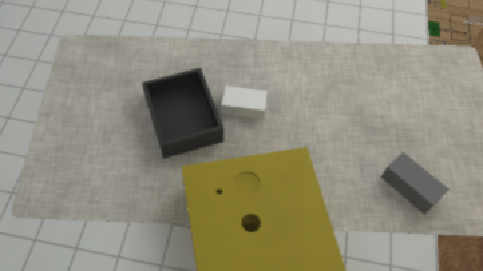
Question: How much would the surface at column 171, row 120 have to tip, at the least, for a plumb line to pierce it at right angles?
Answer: 0°

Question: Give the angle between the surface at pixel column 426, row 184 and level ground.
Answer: 0°

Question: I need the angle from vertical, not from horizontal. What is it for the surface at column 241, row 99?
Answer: 89°

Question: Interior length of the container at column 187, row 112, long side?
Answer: 4.0in

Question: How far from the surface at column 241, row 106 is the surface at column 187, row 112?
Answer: 3.2in

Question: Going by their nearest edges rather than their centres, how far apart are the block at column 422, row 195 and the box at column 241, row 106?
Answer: 7.2in

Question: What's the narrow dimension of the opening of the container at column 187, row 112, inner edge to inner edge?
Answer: 3.1in

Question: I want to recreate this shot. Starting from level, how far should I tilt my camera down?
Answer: 59°

